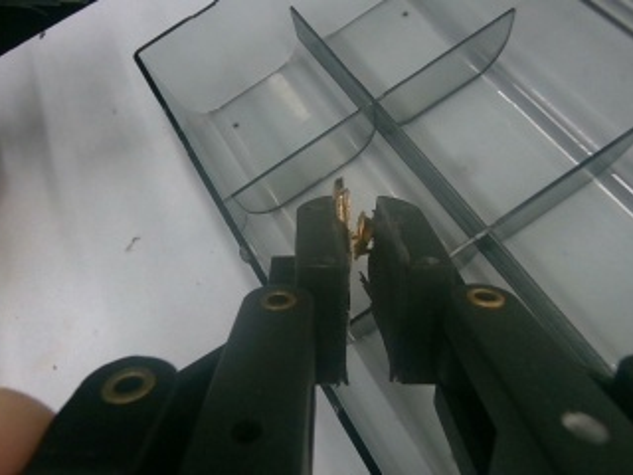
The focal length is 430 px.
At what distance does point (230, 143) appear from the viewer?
18.8 centimetres

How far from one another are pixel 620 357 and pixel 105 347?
180mm

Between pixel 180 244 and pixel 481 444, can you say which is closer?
pixel 481 444

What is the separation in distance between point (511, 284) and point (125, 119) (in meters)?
0.185

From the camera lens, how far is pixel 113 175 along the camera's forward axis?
19.9 cm

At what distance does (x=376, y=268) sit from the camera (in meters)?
0.097

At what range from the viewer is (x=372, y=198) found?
16.2 centimetres

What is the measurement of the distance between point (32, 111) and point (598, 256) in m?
0.266

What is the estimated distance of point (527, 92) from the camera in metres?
0.160

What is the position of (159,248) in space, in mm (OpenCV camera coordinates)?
(-65, 5, 180)

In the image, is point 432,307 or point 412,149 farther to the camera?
point 412,149

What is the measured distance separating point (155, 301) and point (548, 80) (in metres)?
0.173

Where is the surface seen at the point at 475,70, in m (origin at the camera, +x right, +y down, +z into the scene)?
(0.061, -0.064, 0.163)

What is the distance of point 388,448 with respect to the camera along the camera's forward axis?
0.440 ft

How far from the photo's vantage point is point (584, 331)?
5.15 inches

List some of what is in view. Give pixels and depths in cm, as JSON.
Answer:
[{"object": "box", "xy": [517, 119], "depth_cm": 15.8}]

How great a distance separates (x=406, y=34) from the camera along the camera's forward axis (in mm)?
183

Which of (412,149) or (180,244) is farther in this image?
(180,244)
